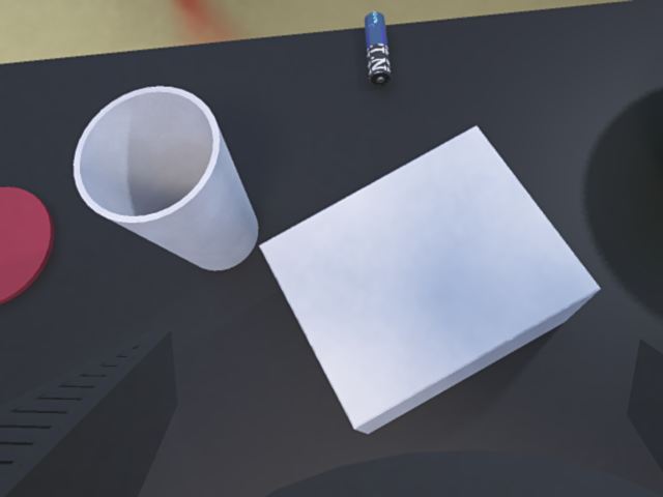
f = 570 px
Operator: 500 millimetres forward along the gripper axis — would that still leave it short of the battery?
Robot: Nope
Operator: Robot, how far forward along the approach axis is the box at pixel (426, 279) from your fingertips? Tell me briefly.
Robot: 142 millimetres or so.
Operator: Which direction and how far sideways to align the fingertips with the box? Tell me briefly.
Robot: I'd say 23 millimetres right.
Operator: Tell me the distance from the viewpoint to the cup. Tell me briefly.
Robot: Its depth is about 327 millimetres.
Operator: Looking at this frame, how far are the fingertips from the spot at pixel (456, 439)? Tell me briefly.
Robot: Around 206 millimetres, I'd say.
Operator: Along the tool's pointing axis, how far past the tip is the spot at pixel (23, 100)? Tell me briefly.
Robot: 323 millimetres forward.
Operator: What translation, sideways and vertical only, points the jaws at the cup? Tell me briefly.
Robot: Just 121 millimetres left and 8 millimetres up.
